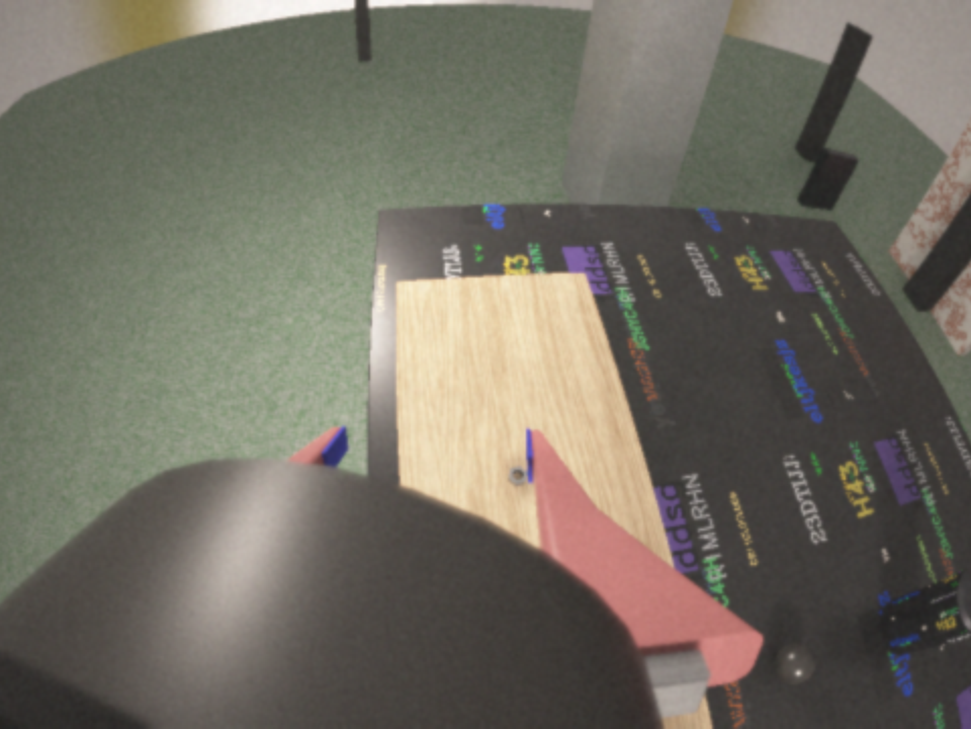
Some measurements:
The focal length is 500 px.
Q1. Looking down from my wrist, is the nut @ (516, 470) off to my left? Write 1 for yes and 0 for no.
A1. 0

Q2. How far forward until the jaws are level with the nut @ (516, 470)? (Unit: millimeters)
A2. 286 millimeters along the approach axis.

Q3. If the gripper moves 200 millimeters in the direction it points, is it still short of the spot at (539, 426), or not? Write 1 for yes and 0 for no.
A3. 1

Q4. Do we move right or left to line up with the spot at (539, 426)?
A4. It's right for the spot at (539, 426).

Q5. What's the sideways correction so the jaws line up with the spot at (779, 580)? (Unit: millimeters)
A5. Maybe 283 millimeters right.

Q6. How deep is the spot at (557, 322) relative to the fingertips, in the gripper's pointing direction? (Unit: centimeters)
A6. 43.8 centimeters ahead.

